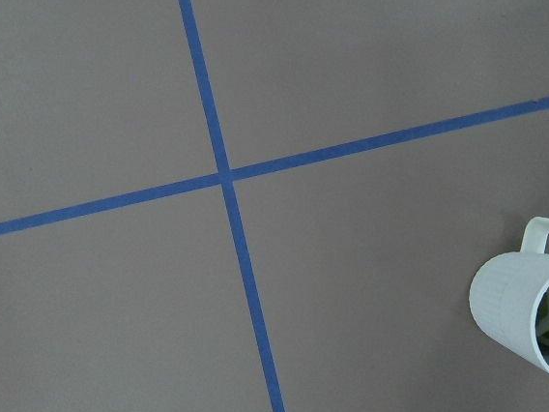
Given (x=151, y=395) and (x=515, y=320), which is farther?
(x=151, y=395)

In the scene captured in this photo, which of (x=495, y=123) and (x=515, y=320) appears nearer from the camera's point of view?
(x=515, y=320)

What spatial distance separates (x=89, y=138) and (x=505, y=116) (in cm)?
34.8

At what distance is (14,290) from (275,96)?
27.4 centimetres

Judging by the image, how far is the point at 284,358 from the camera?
1.223 ft

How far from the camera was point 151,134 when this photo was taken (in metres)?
0.376

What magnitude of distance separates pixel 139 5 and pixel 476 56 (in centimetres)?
28.5

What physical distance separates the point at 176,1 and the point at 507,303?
13.68 inches

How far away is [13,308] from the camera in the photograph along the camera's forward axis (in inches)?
14.62

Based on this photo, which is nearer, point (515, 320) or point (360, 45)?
point (515, 320)

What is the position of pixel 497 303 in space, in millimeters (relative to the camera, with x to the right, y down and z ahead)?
(160, 70, 325)

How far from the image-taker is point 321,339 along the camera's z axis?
0.373 metres

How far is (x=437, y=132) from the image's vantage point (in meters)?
0.379

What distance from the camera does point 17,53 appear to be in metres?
0.378

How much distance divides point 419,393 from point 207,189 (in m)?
0.245

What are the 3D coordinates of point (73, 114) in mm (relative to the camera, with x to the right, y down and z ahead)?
(-169, -77, 376)

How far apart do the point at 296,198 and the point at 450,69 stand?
0.551 feet

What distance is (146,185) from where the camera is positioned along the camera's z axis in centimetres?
37.5

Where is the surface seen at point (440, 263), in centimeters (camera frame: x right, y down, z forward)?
(13.8, 4.8, 37.6)

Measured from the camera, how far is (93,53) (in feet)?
1.240

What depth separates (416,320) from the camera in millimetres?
374
